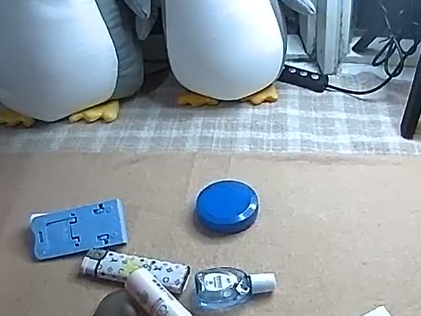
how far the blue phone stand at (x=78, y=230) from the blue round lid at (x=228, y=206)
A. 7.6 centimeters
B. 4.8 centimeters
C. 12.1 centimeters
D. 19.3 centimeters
C.
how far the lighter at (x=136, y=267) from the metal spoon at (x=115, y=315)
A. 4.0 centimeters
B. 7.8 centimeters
A.
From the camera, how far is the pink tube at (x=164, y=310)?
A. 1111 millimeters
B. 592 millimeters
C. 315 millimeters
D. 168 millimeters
C.
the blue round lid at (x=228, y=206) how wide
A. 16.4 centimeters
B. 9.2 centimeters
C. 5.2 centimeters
C.
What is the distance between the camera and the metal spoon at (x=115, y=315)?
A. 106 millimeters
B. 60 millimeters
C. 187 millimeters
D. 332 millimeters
D.
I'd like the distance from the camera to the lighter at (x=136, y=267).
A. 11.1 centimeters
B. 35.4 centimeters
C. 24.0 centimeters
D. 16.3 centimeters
B.
